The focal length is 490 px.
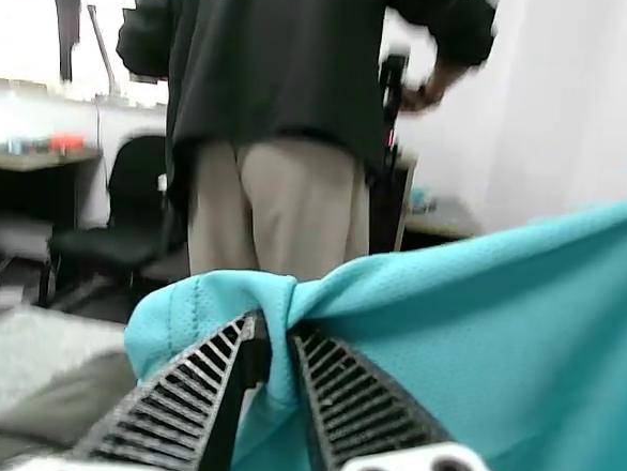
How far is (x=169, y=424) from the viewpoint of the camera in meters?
0.087

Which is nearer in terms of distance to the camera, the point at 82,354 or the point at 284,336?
the point at 284,336

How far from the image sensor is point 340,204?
0.719 m

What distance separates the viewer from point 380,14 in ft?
2.410

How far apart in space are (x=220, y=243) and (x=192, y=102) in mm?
219

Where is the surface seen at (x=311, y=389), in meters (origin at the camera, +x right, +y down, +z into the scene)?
(0.000, 0.031, 0.100)

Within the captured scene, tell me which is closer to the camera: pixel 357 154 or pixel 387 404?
pixel 387 404

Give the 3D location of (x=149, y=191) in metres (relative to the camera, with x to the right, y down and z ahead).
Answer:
(-0.611, -0.165, 1.789)

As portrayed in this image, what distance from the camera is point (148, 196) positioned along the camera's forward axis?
5.882ft

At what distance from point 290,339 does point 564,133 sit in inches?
52.79

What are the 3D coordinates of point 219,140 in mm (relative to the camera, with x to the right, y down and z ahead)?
(-139, -140, 717)

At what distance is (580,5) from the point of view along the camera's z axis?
3.978 feet

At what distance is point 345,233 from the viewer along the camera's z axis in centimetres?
73.9

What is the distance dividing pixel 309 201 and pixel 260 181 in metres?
0.077

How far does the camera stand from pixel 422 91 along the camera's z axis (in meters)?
0.880

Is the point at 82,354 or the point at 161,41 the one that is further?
the point at 161,41

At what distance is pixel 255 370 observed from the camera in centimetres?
12.3

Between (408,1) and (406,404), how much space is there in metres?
0.807

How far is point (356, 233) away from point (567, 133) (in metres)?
0.802

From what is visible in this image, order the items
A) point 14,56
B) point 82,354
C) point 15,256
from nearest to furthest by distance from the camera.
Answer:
point 82,354, point 14,56, point 15,256

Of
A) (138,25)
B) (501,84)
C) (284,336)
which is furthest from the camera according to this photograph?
(501,84)

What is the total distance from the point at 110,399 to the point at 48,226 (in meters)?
1.769

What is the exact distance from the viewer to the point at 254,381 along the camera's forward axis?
0.409ft
